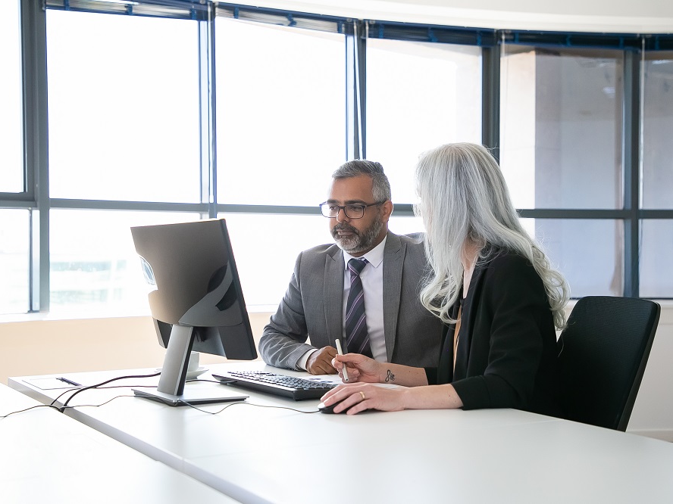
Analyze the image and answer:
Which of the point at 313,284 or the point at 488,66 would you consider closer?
the point at 313,284

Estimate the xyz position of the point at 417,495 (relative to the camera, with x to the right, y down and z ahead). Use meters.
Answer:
(0.12, 0.35, 1.00)

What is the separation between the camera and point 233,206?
410 centimetres

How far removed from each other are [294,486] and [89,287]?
3121 millimetres

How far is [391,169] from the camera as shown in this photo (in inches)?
176

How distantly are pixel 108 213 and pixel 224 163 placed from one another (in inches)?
28.0

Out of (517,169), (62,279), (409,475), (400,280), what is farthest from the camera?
(517,169)

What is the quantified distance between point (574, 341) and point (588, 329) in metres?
0.06

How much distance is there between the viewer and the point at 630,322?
1761mm

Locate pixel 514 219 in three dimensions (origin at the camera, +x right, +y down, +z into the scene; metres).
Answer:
(0.48, -0.09, 1.89)

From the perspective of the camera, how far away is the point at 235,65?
4.15m

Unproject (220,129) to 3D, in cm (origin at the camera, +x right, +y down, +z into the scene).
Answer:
(-68, -72, 410)

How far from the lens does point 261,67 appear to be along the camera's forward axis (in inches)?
166

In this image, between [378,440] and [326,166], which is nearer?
[378,440]

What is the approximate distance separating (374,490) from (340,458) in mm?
186

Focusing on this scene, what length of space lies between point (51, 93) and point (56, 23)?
0.38m

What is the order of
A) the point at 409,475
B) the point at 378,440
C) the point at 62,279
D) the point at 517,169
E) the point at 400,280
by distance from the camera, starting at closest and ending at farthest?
1. the point at 409,475
2. the point at 378,440
3. the point at 400,280
4. the point at 62,279
5. the point at 517,169

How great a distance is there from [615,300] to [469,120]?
9.53 feet

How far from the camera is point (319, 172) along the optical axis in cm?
433

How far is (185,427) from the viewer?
4.85 ft

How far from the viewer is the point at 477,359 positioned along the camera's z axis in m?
1.78

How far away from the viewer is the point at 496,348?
166 cm
